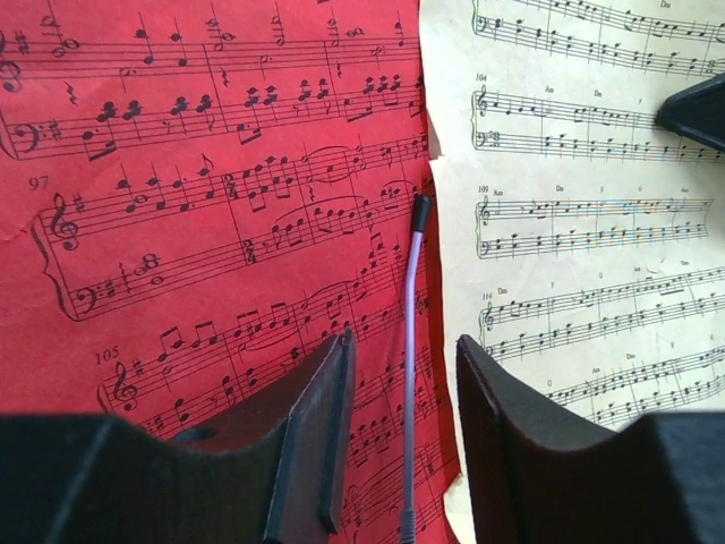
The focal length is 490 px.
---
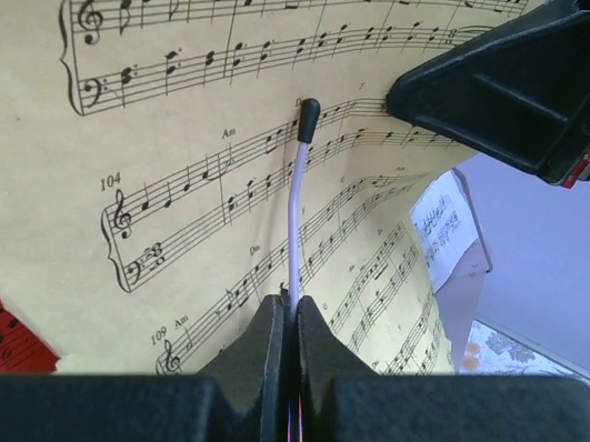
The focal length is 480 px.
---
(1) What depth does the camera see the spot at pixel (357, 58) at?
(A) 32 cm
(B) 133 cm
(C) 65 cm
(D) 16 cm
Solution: (D)
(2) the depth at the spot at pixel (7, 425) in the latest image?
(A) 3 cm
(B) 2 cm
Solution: (A)
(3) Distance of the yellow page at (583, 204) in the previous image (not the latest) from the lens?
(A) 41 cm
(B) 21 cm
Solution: (B)
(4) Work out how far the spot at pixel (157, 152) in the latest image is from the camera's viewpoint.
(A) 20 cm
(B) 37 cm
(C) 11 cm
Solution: (C)
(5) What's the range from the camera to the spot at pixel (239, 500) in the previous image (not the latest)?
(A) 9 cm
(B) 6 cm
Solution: (B)
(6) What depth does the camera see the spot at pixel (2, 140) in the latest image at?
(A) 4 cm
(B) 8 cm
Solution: (B)
